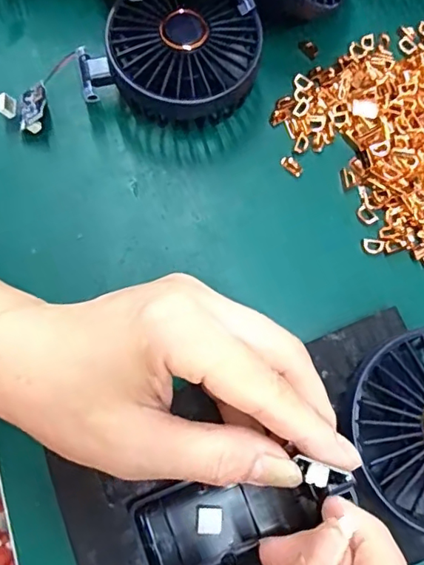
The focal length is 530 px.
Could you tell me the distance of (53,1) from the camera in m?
0.347

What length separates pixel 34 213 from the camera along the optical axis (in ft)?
1.010

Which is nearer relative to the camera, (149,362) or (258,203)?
(149,362)

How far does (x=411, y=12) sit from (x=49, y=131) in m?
0.254

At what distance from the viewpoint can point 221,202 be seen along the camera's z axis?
0.313 metres

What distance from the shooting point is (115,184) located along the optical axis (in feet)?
1.022

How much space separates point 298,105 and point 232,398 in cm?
21.1

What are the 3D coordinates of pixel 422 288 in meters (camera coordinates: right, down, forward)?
(0.119, 0.003, 0.303)

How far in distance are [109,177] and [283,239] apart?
0.108 metres

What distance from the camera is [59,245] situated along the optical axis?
0.988 feet

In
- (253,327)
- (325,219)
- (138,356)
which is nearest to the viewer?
(138,356)

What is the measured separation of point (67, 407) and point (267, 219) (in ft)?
0.566

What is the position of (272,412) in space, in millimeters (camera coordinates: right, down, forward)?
(21, 44, 184)

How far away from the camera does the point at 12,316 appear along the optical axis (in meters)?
0.209

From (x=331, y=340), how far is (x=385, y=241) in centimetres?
7.0

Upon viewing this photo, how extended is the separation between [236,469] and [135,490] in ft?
0.233

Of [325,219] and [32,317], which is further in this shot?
[325,219]

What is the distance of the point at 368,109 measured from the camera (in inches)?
12.71

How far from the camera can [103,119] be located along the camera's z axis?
322 millimetres

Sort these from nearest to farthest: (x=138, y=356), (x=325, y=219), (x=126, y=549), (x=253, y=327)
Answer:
(x=138, y=356)
(x=253, y=327)
(x=126, y=549)
(x=325, y=219)

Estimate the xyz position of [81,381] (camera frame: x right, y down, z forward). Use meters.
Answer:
(-0.044, 0.033, 0.181)

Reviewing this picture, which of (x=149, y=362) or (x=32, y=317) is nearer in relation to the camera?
(x=149, y=362)

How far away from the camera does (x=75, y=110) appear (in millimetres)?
324
